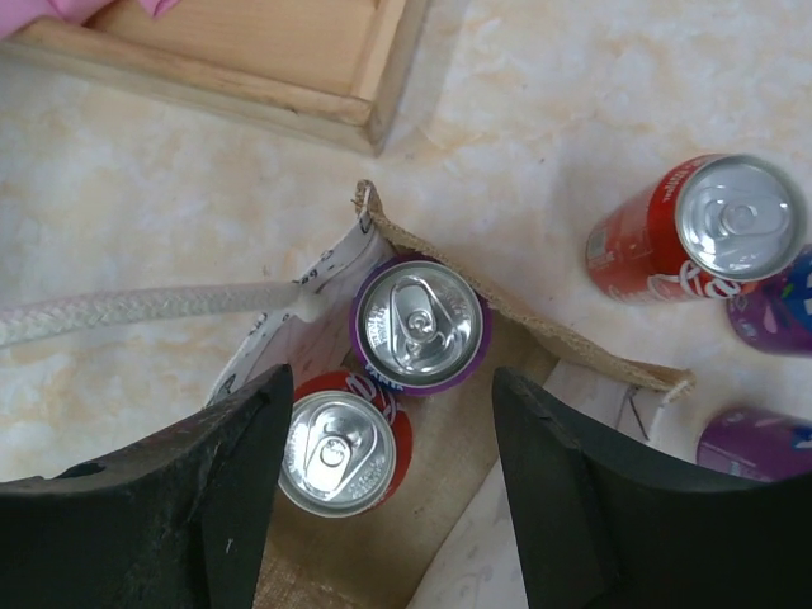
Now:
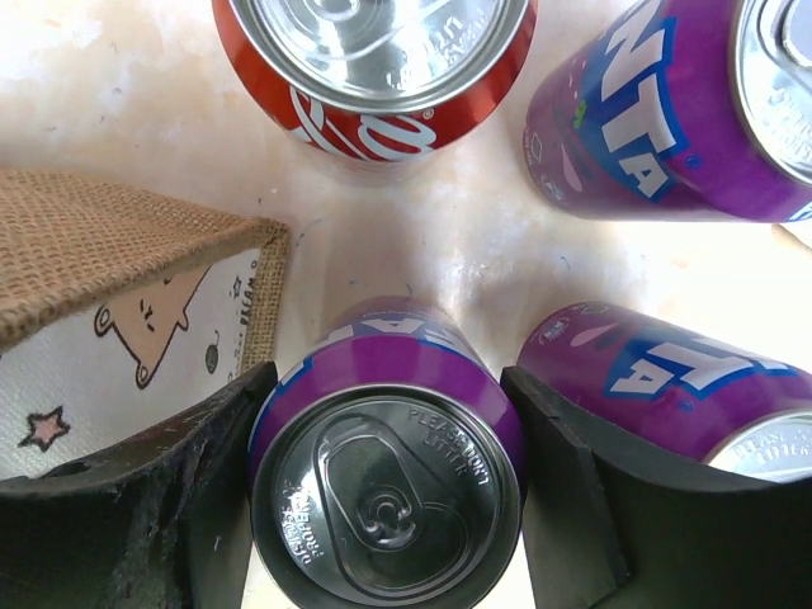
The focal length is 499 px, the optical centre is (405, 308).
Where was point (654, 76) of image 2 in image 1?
out of view
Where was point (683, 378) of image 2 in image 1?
out of view
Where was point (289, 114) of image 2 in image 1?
[674, 270]
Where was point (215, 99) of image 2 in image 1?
[538, 235]
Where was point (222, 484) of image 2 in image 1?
on the gripper
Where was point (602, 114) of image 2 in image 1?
[805, 293]
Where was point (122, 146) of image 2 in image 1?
[477, 250]
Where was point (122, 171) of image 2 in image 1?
[473, 264]
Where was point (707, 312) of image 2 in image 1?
out of view
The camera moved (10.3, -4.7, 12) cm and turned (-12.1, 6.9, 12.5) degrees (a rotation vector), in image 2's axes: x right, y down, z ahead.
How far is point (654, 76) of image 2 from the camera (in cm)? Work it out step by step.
Same point in image 1: out of view, so can't triangulate
Depth: about 10.5 cm
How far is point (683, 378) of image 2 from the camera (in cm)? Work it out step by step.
Same point in image 1: out of view, so can't triangulate
Depth: about 12.2 cm
